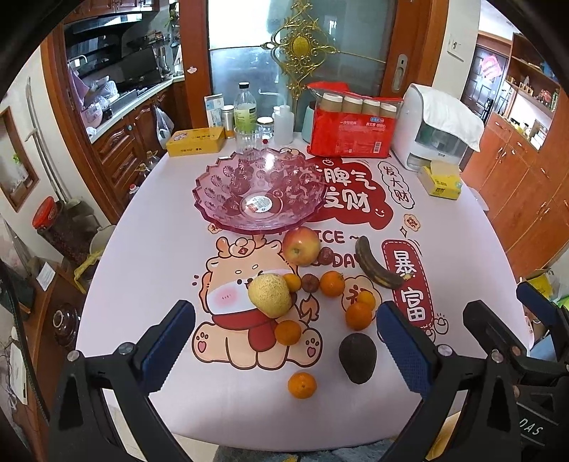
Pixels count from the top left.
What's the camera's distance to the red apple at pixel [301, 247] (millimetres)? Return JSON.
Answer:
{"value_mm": 368}
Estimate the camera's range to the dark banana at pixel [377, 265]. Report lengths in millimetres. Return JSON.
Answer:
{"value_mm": 382}
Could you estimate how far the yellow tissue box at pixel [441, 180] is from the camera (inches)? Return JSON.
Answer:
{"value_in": 21.1}
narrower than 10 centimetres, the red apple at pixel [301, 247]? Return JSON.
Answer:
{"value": true}
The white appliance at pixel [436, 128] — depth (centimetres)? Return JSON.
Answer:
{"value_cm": 45.9}
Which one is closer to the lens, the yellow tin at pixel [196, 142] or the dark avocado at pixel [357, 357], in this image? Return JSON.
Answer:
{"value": "dark avocado"}
